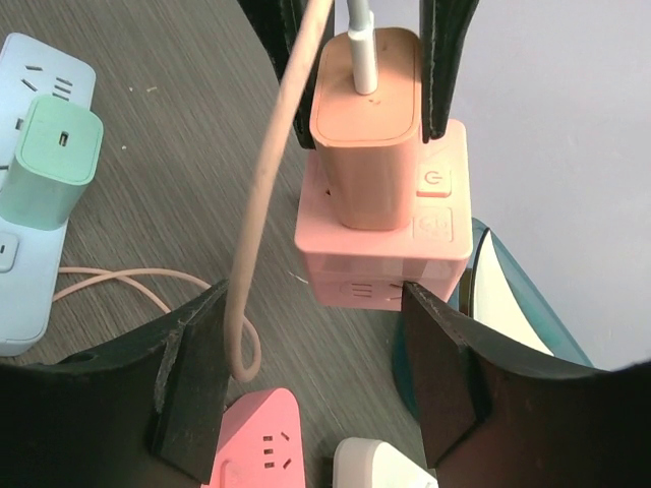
If we only count the gripper's forward direction, how far is the socket at column 35, row 70 from the fingertips in centimeters? Format: JSON
Answer: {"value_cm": 12.7}
What's the along-axis gap between the gripper tips and the plug at column 53, row 168 in centimeters? Format: JSON
Answer: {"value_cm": 4.0}
Is the socket at column 35, row 70 to the gripper's left or to its right? Format: JSON
Answer: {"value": "left"}
How far do the fingertips need to slide left or right to match up with the plug at column 53, row 168 in centimeters? Format: JSON Count right as positive.
Answer: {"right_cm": -10.5}
